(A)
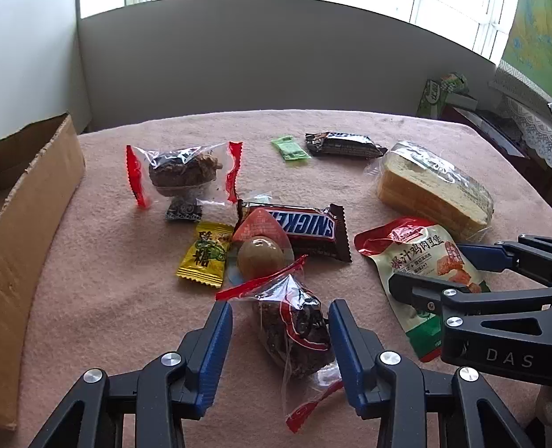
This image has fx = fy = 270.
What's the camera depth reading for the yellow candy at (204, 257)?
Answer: 15.9cm
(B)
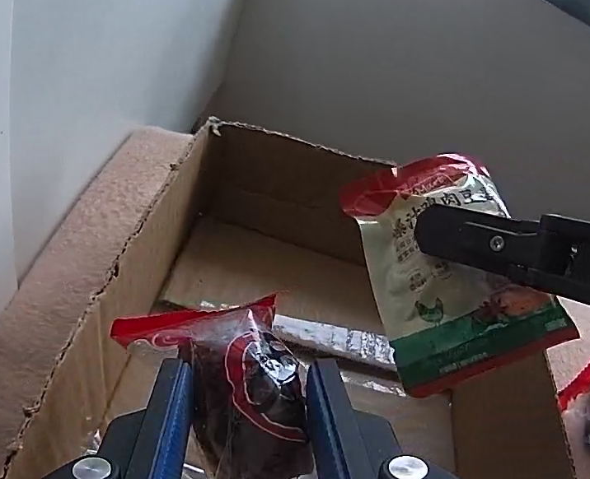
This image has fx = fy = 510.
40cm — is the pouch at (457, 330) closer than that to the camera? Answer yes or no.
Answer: Yes
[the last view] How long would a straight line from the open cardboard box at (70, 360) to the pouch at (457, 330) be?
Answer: 12.4cm
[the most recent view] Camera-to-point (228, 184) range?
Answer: 28.3cm
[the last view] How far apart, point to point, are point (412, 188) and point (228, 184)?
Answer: 11.9cm
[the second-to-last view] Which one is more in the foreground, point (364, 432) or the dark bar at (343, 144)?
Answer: Point (364, 432)
